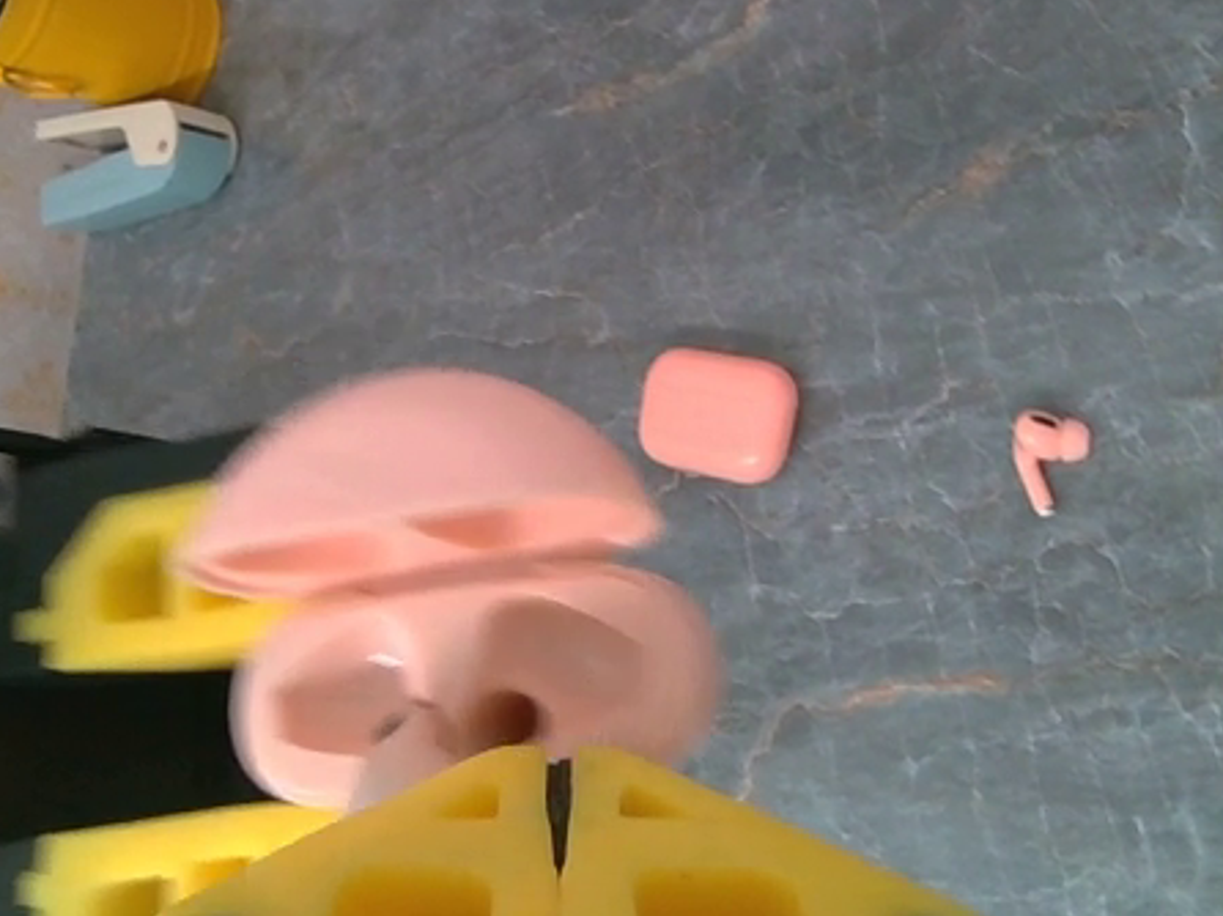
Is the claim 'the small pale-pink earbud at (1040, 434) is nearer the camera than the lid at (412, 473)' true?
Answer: No
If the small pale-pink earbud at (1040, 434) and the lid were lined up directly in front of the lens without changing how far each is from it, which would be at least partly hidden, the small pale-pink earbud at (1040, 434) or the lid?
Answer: The small pale-pink earbud
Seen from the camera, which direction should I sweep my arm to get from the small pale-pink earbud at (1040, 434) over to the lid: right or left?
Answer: Left
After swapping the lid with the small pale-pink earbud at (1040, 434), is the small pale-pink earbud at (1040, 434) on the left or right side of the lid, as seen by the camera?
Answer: Left
